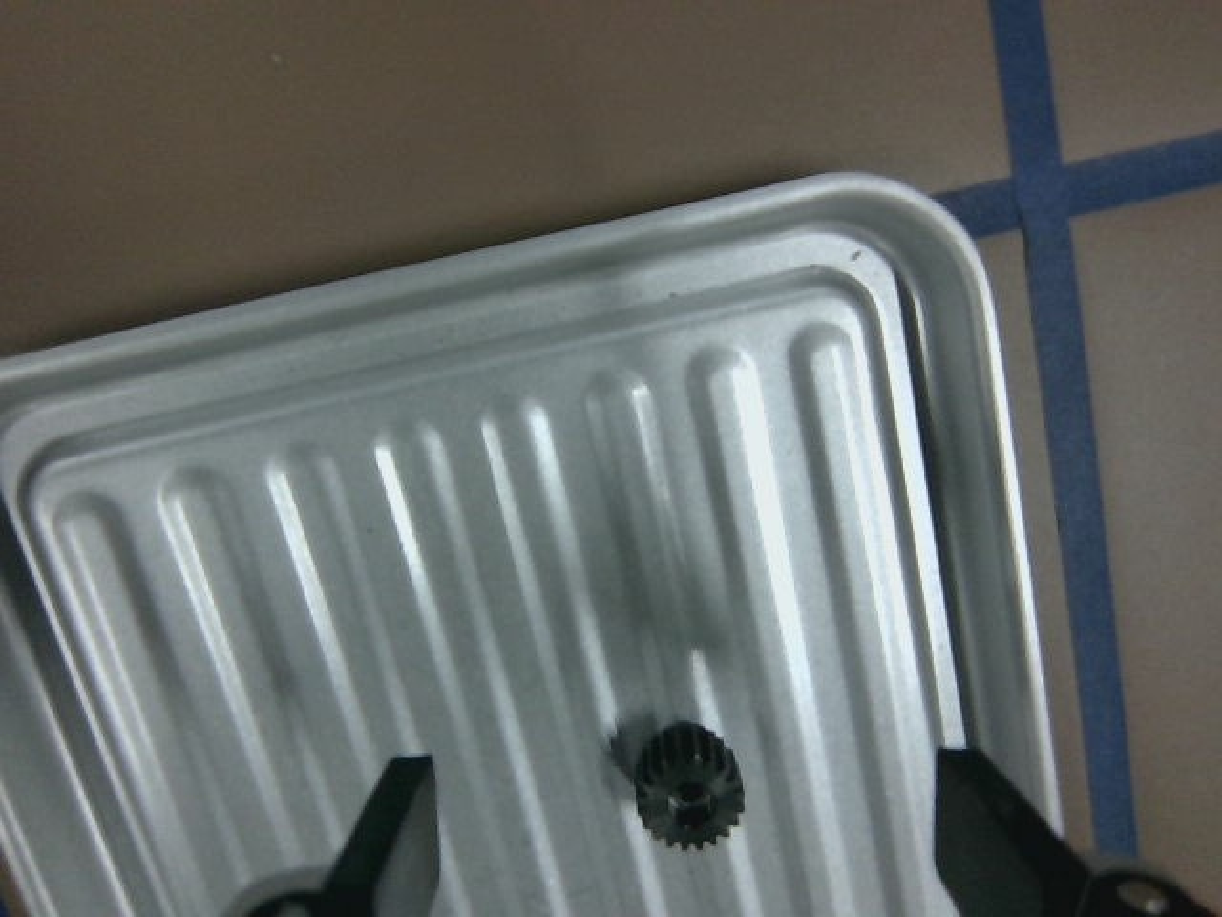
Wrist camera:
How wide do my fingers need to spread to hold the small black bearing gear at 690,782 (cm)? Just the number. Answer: 2.1
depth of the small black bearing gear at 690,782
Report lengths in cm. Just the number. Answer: 17.4
